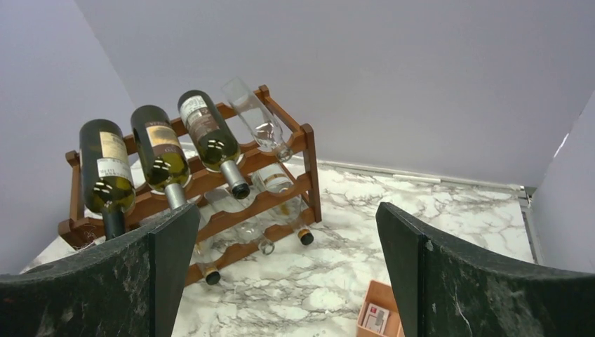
- Which half of the photo, left or right, would you crop off to keep the green wine bottle seen at column 166, row 168? Format: JSON
- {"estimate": "right"}
- Seen through the front of a slide of this image, which side holds the green wine bottle seen at column 166, row 168, left or right? Format: JSON
- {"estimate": "left"}
- If the camera panned right, would the rack seen at column 79, row 228's distance from the centre of the view grow? Format: JSON
- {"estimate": "yes"}
- In photo terms, if a rope tied to the rack seen at column 79, row 228 is pulled leftwards, does the rack seen at column 79, row 228 move away from the centre or toward the centre? Format: JSON
- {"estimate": "away from the centre"}
